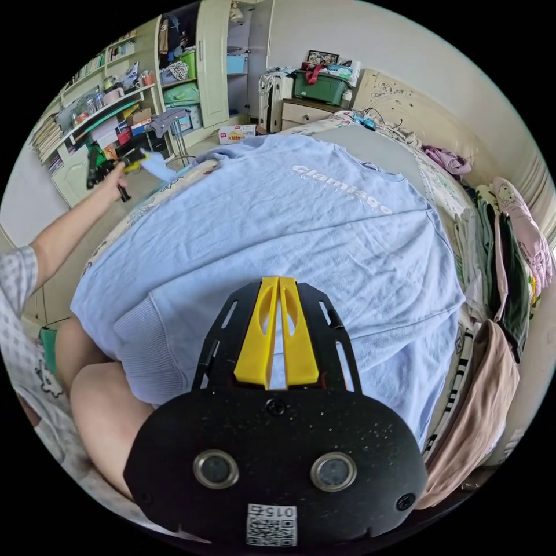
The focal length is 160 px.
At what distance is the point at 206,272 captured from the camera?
192mm

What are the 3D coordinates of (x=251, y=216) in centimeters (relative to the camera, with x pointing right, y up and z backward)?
(-4.1, 10.3, -24.7)

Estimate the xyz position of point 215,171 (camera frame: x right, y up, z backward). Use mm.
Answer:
(-135, 238, -296)

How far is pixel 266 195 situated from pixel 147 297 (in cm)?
25.1

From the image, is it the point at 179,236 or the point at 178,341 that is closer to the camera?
the point at 178,341

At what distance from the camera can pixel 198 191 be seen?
0.27 metres

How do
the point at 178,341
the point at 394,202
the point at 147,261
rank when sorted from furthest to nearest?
the point at 394,202, the point at 147,261, the point at 178,341

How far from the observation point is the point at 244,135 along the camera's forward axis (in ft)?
4.57

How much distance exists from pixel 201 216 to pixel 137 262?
0.425 ft

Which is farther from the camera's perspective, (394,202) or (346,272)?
(394,202)

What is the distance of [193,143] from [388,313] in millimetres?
2527

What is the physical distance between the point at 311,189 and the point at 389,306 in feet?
0.85

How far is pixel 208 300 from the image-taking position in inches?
6.96

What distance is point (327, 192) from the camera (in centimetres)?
29.8

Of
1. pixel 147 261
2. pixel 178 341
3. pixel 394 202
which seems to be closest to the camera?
pixel 178 341

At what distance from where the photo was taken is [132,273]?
0.19m

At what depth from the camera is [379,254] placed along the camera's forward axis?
23.4 centimetres

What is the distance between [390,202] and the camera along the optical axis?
1.034 feet

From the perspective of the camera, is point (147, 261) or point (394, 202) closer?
point (147, 261)

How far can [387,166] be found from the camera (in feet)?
1.49

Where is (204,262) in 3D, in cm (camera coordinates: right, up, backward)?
(-9.8, 2.5, -20.6)

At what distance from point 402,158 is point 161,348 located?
1.18 m

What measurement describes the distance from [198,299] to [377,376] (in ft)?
0.78
